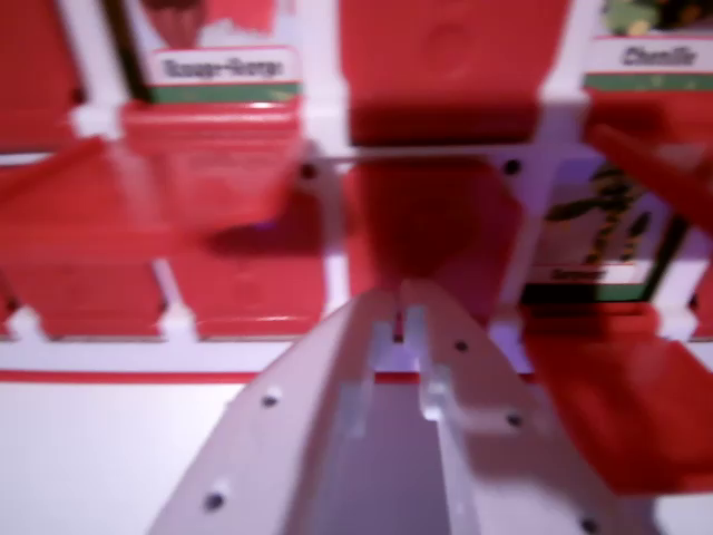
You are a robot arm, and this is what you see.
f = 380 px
<question>The raised card @ (228, 67) is how far from the camera in m? Tell me briefly.</question>
<answer>0.058 m or so.</answer>
<question>How far off is the spot at pixel (360, 139) from whoever took this picture in m? Tell me briefly.</question>
<answer>0.056 m from the camera.</answer>
<question>What's the camera's distance to the spot at pixel (537, 343) in m? Answer in a sentence.</question>
<answer>Its depth is about 0.073 m.</answer>
<question>Camera distance of the spot at pixel (8, 435) in m? Tell me briefly.</question>
<answer>0.095 m.</answer>
<question>Estimate depth: the spot at pixel (264, 331). [m] Answer in a sentence.</question>
<answer>Its depth is about 0.079 m.</answer>
